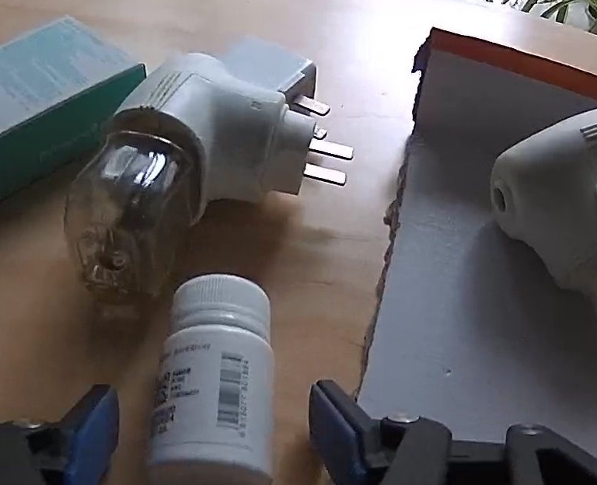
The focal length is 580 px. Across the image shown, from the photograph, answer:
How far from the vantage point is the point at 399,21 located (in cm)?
33.0

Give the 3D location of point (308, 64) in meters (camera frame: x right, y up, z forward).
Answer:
(0.005, 0.076, 0.241)

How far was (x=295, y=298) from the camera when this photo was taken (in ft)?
0.644

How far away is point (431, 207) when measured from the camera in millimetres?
225

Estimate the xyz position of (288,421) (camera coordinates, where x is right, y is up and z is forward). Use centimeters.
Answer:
(-0.2, -5.3, 16.7)

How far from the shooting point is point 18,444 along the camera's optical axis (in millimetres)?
81

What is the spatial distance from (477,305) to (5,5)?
0.342 m

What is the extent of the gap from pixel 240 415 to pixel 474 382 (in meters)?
0.087

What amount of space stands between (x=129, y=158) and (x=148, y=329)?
0.056m

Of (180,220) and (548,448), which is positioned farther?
(180,220)

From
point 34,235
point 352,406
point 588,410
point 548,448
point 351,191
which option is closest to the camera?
point 548,448

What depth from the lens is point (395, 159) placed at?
246 millimetres

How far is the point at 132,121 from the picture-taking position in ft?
0.558

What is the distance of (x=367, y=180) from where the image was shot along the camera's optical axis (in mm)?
236

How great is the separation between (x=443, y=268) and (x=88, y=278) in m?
0.122

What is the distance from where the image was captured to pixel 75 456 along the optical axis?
0.093 metres

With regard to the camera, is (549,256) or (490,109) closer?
(549,256)

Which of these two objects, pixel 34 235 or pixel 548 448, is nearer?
pixel 548 448

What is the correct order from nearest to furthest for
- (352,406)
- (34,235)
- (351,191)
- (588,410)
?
(352,406), (588,410), (34,235), (351,191)

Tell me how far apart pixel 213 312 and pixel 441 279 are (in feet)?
0.308

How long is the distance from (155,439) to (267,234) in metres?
0.106

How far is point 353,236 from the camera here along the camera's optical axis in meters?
0.216

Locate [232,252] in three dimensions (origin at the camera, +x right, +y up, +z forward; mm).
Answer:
(-24, -4, 207)
